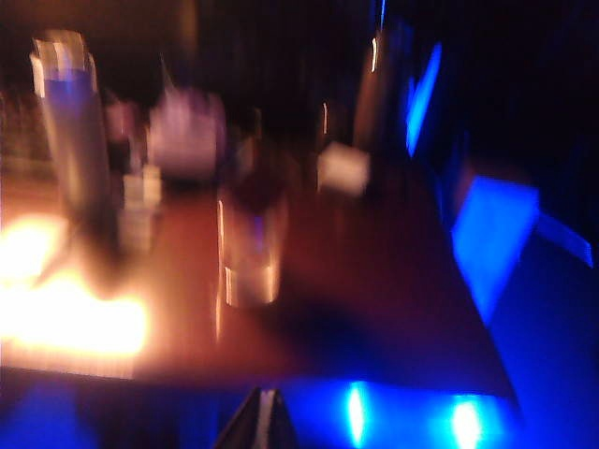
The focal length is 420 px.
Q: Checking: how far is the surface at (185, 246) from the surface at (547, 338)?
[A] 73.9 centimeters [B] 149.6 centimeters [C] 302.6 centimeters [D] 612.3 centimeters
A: B
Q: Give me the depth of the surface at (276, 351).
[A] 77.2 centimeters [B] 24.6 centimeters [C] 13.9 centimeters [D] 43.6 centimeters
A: D
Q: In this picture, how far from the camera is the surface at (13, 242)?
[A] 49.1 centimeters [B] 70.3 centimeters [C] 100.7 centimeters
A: A
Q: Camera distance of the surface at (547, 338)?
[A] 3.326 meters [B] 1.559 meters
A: B
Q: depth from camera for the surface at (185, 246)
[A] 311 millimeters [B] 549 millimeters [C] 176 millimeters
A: B
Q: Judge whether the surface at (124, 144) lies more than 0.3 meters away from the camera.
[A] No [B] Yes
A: B
